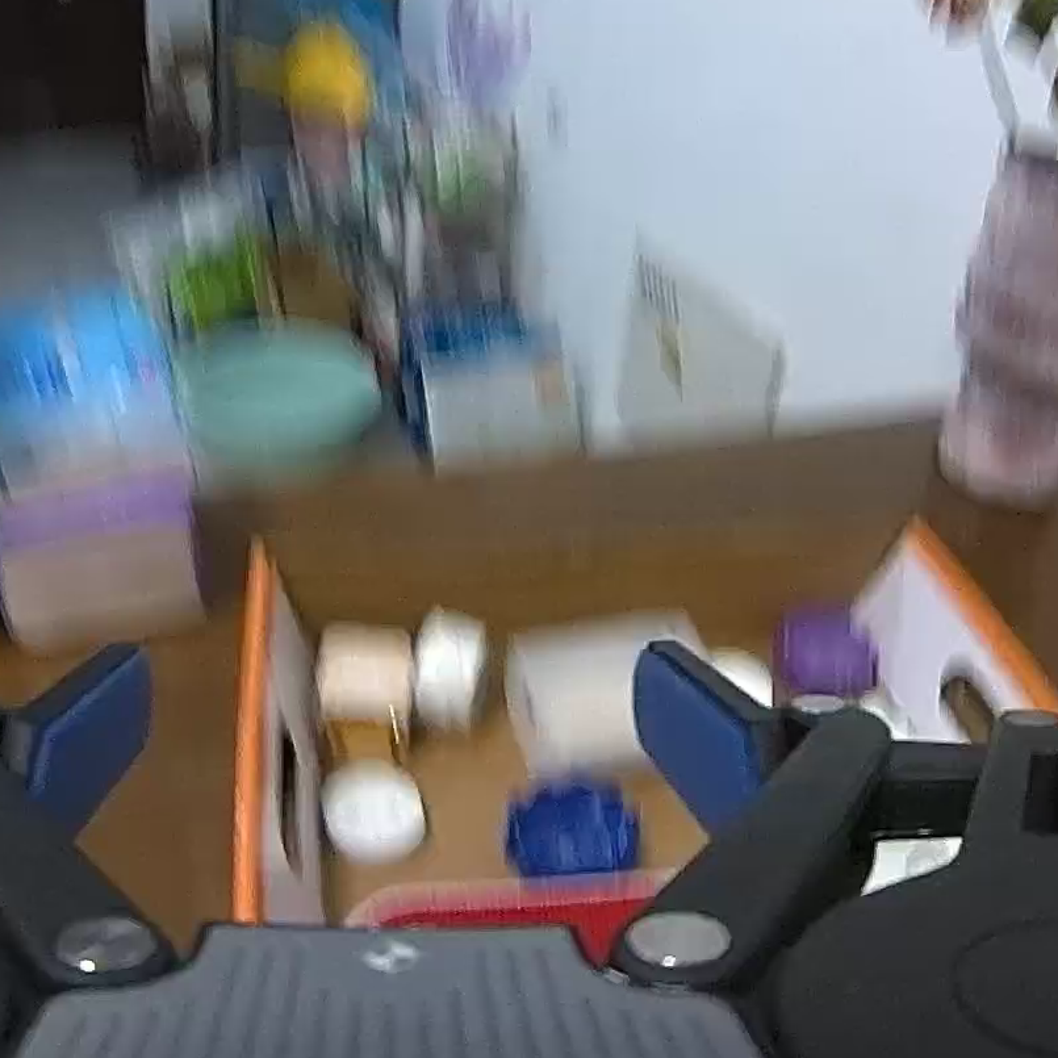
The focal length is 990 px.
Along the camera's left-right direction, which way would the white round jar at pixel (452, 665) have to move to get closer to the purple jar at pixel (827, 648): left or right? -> right
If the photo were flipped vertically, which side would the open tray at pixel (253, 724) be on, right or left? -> left
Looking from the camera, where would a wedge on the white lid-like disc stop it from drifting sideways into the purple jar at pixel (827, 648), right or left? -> right
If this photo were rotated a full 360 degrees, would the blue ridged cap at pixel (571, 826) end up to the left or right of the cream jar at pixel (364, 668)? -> right
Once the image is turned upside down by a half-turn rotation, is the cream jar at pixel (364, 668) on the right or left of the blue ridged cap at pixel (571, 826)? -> right
